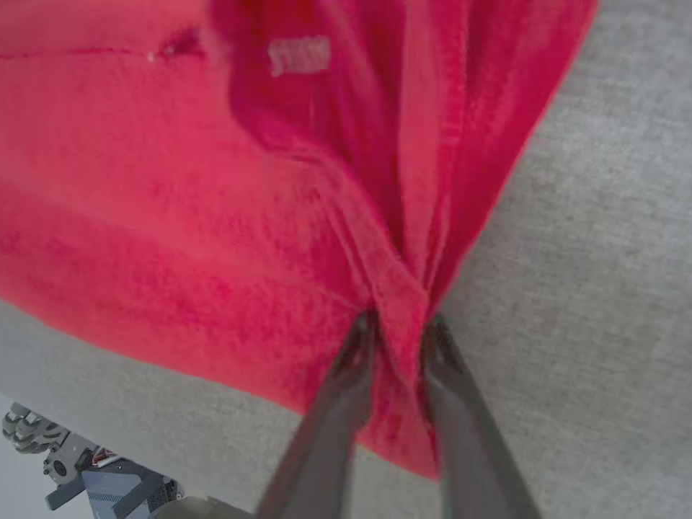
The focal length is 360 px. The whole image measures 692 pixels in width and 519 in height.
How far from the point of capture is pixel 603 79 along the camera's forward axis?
0.070m

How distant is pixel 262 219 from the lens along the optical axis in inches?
3.99

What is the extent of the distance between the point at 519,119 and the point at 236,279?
8.8 cm

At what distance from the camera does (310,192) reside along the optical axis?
0.318ft

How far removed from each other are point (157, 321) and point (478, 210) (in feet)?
0.341

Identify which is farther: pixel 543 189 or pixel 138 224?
pixel 138 224

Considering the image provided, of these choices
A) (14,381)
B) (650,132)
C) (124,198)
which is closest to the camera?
(650,132)

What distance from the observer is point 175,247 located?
0.383 feet

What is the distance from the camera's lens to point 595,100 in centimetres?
7.1

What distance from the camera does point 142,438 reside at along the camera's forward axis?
0.159 meters

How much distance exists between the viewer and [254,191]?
101 millimetres

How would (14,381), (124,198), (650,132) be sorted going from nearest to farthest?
1. (650,132)
2. (124,198)
3. (14,381)

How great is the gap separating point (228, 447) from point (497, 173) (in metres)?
0.135

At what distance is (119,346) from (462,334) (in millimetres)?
112

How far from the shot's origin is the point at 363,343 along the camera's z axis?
0.085 metres

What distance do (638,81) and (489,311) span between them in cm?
6.1

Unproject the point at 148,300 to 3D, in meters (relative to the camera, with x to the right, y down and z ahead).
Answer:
(-0.063, 0.013, 0.121)

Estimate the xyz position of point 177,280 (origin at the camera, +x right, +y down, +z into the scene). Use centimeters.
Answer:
(-5.2, 0.6, 11.8)

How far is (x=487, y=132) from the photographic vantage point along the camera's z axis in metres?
0.078

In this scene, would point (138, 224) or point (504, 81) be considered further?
point (138, 224)

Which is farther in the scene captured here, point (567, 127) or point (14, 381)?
point (14, 381)

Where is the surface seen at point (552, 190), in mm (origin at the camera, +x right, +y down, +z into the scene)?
(48, -16, 78)

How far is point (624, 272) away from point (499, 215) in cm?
3.2
